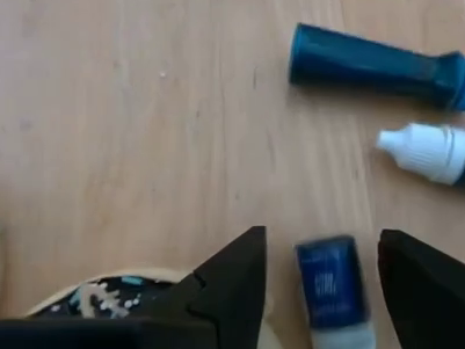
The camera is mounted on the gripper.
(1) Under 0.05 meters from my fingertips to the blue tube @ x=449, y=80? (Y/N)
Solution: N
